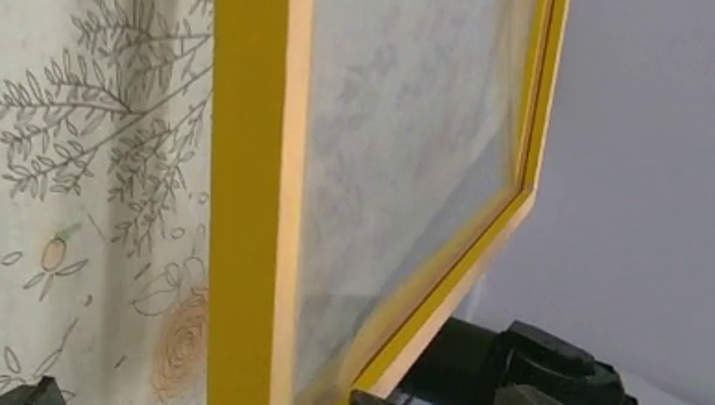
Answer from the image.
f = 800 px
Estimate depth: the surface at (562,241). 834 mm
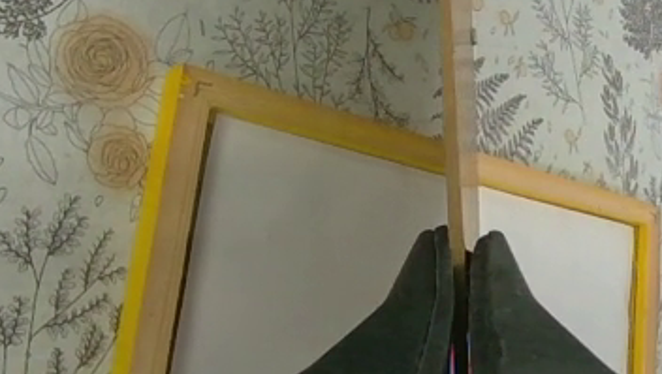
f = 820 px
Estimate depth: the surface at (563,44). 516 mm
